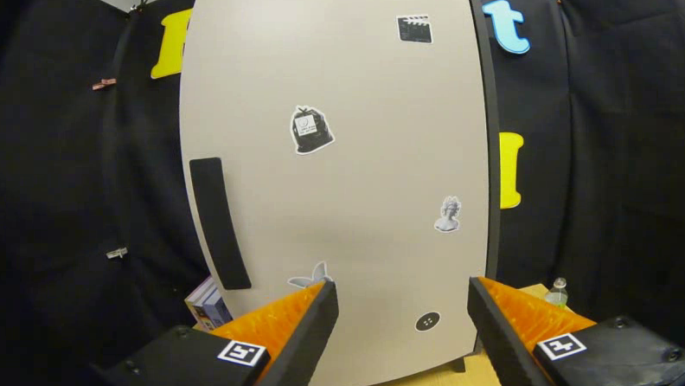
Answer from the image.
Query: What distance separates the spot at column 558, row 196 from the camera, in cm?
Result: around 81.5 cm
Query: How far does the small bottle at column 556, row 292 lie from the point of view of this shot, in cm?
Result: around 44.8 cm
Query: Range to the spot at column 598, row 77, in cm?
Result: around 58.9 cm
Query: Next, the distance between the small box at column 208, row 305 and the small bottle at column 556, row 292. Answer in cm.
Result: around 71.3 cm
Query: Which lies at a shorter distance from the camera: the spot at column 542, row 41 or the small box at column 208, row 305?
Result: the small box at column 208, row 305
